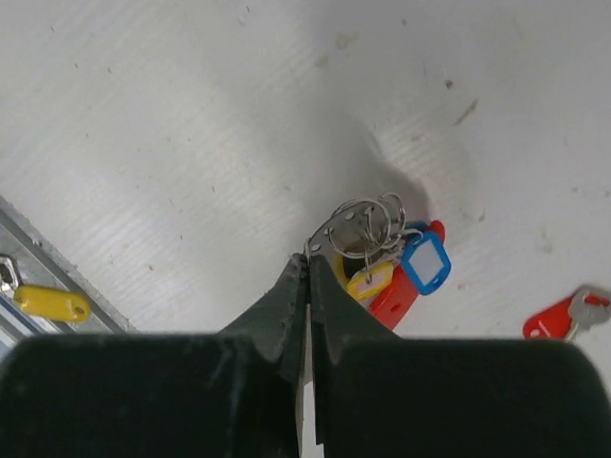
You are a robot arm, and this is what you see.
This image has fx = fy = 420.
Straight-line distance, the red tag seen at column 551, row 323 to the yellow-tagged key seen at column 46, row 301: 309 mm.
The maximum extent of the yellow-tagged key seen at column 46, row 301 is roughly 49 mm.
